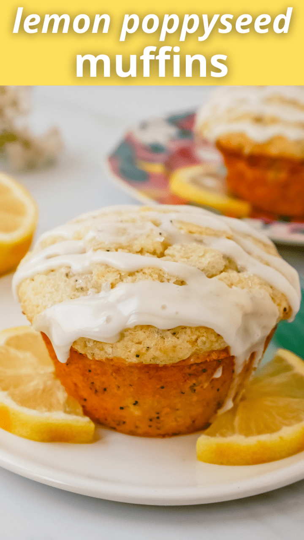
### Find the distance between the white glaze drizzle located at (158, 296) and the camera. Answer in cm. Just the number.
25.1

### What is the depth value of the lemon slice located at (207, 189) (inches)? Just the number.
16.9

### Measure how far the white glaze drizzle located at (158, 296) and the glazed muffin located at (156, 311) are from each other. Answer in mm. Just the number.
5

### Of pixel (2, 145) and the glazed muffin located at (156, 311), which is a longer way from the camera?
pixel (2, 145)

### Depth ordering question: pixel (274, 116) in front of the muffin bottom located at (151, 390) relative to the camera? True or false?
false

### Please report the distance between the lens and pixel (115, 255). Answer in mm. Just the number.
263

